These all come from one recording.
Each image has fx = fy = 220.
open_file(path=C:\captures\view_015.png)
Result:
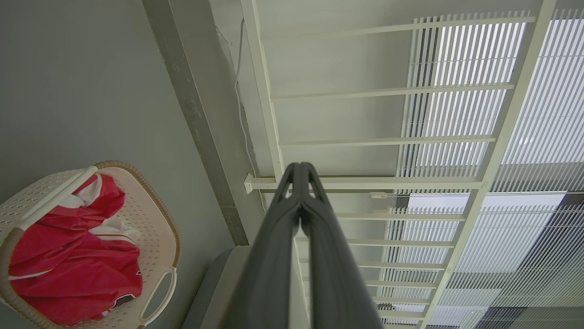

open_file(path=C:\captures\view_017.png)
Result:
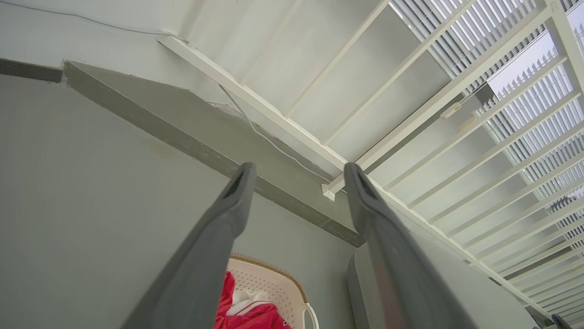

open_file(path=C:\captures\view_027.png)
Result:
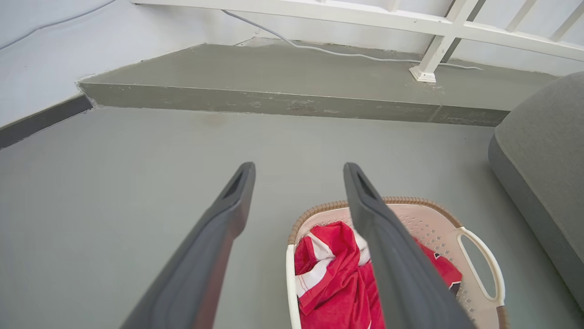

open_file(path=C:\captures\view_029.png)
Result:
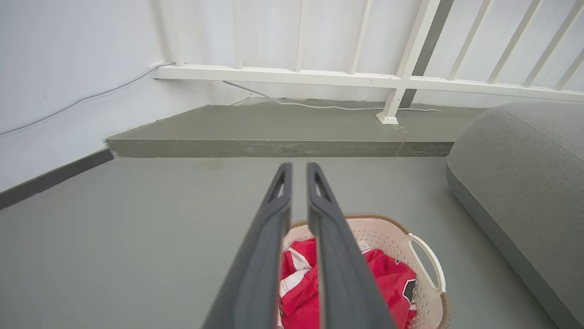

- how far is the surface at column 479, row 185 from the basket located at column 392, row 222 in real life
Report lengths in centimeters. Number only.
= 29.7
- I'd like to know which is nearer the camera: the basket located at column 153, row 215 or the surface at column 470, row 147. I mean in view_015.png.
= basket located at column 153, row 215
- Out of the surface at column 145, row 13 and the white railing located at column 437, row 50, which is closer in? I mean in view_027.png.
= surface at column 145, row 13
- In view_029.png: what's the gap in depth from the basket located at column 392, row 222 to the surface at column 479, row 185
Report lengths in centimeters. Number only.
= 9.8
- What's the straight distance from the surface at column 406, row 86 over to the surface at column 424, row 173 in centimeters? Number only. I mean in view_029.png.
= 32.5
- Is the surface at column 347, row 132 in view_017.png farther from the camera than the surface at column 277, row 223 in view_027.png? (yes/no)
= Yes.
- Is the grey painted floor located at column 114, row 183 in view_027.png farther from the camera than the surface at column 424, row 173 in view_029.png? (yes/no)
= No.
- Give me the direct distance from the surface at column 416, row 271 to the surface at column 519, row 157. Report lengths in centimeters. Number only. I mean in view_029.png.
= 34.6
